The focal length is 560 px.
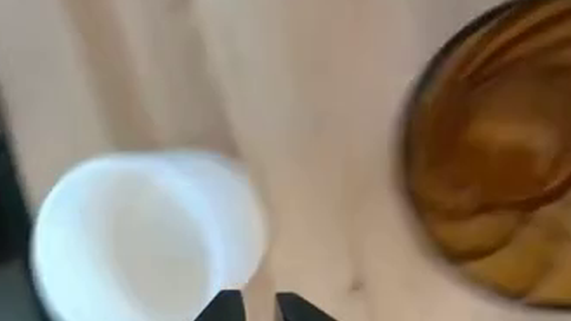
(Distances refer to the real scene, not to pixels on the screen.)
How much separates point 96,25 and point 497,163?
221mm

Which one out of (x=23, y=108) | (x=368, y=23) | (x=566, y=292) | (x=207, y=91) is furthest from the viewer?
(x=23, y=108)

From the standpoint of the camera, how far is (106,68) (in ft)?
1.04

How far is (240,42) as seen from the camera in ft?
0.98

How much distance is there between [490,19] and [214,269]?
4.99 inches

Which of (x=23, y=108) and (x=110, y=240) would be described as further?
(x=23, y=108)

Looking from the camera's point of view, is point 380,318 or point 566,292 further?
point 380,318

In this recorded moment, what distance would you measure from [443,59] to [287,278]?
0.544 ft

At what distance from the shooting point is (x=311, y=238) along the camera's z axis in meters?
0.30

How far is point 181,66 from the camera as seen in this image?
0.31 metres

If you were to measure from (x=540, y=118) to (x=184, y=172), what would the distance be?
157 millimetres

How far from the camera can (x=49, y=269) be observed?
0.763 feet

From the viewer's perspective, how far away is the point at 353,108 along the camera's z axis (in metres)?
0.29

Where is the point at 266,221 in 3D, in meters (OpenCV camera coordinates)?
(-0.011, 0.032, 0.299)

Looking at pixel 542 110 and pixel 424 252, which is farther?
pixel 424 252

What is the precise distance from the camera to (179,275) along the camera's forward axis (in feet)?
0.91

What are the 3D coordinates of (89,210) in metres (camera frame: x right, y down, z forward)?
(-0.089, 0.022, 0.247)

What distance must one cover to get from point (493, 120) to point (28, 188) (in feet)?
0.86

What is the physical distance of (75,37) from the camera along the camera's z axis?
321mm

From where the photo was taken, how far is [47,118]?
32.9 cm

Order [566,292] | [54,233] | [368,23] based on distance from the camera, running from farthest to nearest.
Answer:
1. [368,23]
2. [54,233]
3. [566,292]

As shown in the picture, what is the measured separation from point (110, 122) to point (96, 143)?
15 mm

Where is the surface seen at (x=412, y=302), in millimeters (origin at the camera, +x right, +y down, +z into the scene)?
(63, 72, 287)
